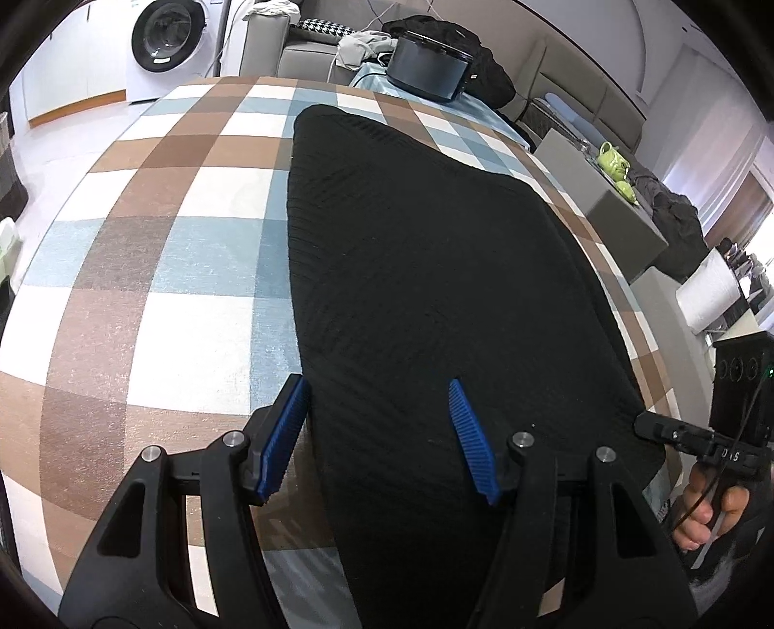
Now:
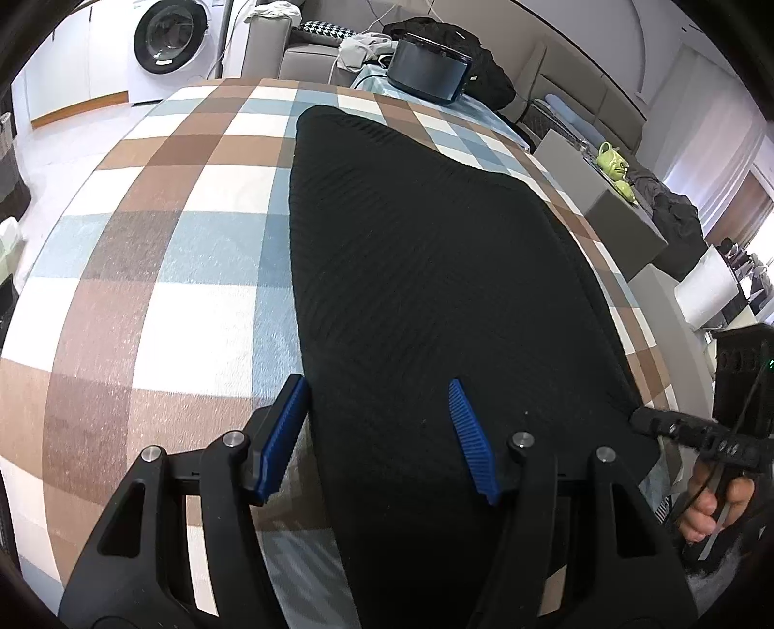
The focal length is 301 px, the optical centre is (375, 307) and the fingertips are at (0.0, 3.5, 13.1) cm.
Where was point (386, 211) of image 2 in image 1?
[388, 217]
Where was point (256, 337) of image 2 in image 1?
[254, 351]
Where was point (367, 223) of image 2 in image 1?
[368, 230]
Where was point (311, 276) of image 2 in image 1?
[312, 284]
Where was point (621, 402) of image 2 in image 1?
[626, 407]
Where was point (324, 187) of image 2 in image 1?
[324, 190]
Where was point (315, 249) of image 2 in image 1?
[315, 256]
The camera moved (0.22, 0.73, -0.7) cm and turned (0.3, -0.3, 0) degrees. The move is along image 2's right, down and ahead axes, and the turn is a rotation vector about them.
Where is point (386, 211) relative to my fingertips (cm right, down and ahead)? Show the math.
Same point in image 1: (388, 217)
Lens distortion: small
Corrected for the turn = (388, 217) rotated by (-0.3, 0.3, 0) degrees = (390, 219)
Disparity in y = 219 - 211 = 8 px, too small to triangulate
Depth ≈ 17.6 cm
Right of the camera ≈ 0.7 cm
Down from the camera ≈ -5.8 cm
From the fingertips = (right, down, depth) - fingertips = (0.7, -5.8, 17.6) - (0.0, 3.5, 13.1) = (0.7, -9.3, 4.5) cm
If I closed now, would that point be between the fingertips? no
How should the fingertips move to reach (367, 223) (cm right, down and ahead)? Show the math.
Same point in image 1: (368, 230)
Lens distortion: small
Corrected for the turn = (368, 230) rotated by (-0.3, 0.3, 0) degrees = (370, 232)
Disparity in y = 232 - 223 = 9 px, too small to triangulate
Depth ≈ 16.5 cm
Right of the camera = (x - centre x) × depth / focal length = (367 - 375) × 16.5 / 301 = -0.4 cm
Down from the camera = (y - centre y) × depth / focal length = (223 - 307) × 16.5 / 301 = -4.6 cm
From the fingertips = (right, down, depth) - fingertips = (-0.4, -4.6, 16.5) - (0.0, 3.5, 13.1) = (-0.4, -8.1, 3.4) cm
If I closed now, would that point be between the fingertips? no
